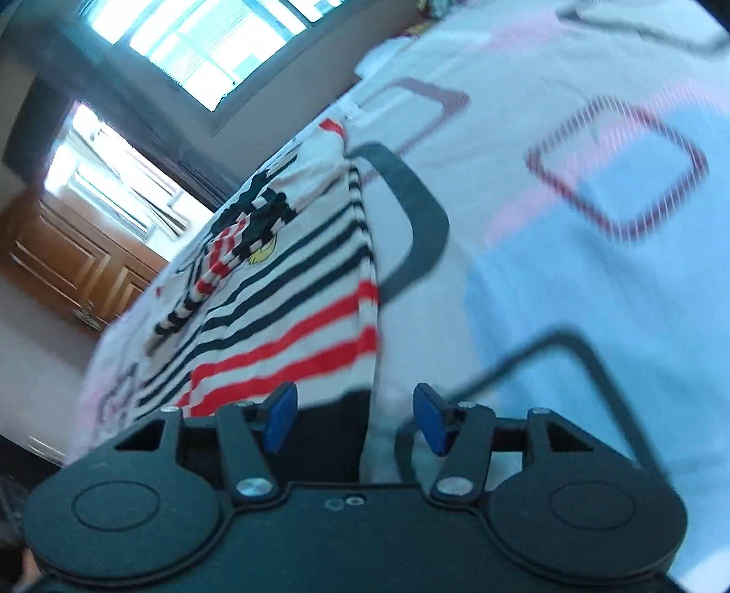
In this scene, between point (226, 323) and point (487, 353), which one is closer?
point (487, 353)

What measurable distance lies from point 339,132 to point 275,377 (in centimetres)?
34.8

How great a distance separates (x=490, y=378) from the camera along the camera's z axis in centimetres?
14.4

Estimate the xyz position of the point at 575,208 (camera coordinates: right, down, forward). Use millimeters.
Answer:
(123, -59, 158)

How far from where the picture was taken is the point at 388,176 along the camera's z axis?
0.29m

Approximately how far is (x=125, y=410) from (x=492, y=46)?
2.676 feet

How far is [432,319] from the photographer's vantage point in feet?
0.61

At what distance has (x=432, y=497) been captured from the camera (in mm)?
55

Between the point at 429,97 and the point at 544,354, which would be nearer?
the point at 544,354

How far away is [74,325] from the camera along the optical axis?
60.40 inches

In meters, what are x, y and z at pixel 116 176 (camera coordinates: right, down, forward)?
(-2.665, -1.494, 2.804)

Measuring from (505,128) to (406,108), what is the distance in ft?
0.55

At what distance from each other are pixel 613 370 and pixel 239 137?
2153 mm

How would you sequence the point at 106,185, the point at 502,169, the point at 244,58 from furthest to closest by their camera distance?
the point at 106,185
the point at 244,58
the point at 502,169

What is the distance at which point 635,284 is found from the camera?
4.56 inches

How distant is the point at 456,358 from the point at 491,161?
0.16 m

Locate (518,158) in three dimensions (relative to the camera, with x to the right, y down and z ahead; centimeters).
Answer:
(11.5, -11.0, 20.5)

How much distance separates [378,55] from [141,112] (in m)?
1.35

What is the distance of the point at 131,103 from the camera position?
1.33m

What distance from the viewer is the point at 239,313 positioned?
0.33m

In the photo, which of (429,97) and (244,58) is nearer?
(429,97)

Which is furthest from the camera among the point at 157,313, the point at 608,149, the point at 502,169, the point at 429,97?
the point at 157,313

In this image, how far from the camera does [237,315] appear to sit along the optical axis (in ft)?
1.07
